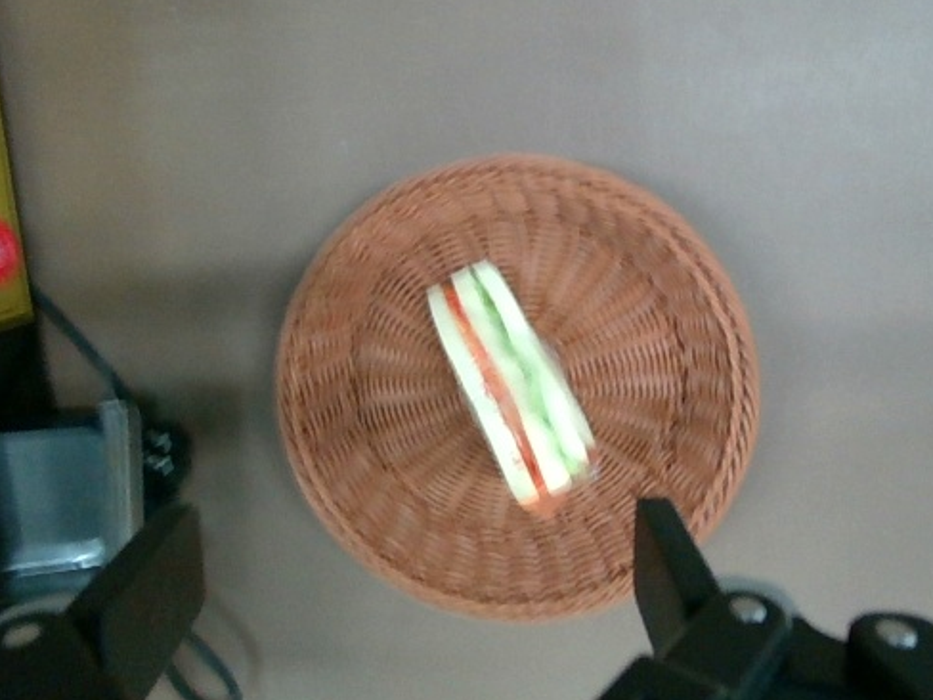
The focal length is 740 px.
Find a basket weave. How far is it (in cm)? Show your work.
Pixel: (624, 291)
Edge pixels: (329, 528), (700, 242)
Apparent span = sqrt((700 - 329)**2 + (528 - 242)**2) = 468 px
Real span ~ 29.0 cm
Depth = focal length * real span / apparent span = 740 * 29.0 / 468 = 45.9 cm
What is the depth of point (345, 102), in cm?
48.2
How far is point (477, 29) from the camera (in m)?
0.472
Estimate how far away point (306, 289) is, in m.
0.442
